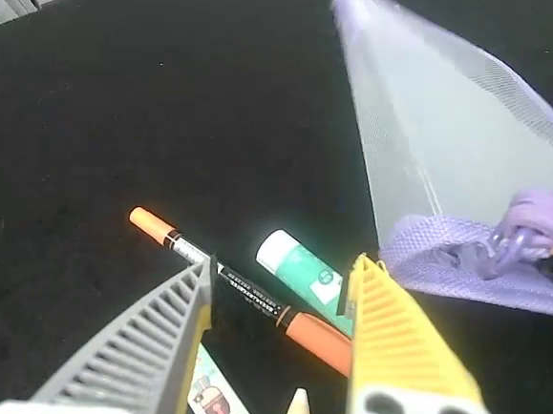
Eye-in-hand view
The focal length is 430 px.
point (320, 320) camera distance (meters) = 0.208
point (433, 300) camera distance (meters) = 0.217
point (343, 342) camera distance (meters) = 0.196
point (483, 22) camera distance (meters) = 0.371
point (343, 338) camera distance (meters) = 0.198
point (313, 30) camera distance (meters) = 0.363
